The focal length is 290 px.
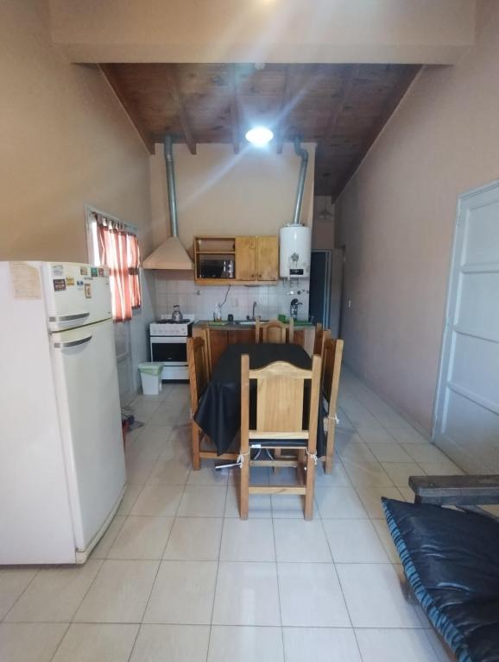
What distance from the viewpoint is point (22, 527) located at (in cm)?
137

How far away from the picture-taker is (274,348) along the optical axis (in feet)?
8.60

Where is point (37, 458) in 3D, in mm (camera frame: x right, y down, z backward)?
(-976, 586, -1321)

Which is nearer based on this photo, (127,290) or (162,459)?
(162,459)

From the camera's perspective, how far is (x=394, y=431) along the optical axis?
271 cm

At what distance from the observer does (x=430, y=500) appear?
1.29 m

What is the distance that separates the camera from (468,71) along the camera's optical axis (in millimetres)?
2061

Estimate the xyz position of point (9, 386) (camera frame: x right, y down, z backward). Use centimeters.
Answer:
(-106, 25, -126)

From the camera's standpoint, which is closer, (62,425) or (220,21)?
(62,425)

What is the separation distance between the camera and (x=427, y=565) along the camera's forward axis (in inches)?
42.3

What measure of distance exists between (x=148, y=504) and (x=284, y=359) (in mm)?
1347

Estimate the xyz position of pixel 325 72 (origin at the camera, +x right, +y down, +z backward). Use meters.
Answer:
(0.75, -2.57, -2.85)

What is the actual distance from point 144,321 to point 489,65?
387cm

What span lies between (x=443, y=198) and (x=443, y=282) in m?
0.69

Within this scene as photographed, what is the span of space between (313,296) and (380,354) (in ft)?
7.30

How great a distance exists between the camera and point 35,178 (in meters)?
1.83

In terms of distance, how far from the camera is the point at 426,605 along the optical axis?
0.99 m

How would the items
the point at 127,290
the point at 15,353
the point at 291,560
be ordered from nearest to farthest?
the point at 15,353 → the point at 291,560 → the point at 127,290

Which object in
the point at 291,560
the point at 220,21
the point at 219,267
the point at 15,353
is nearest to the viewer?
the point at 15,353

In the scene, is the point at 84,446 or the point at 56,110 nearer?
the point at 84,446

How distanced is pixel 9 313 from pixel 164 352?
104 inches

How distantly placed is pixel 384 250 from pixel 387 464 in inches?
92.6

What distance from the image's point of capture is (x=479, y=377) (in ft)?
6.58
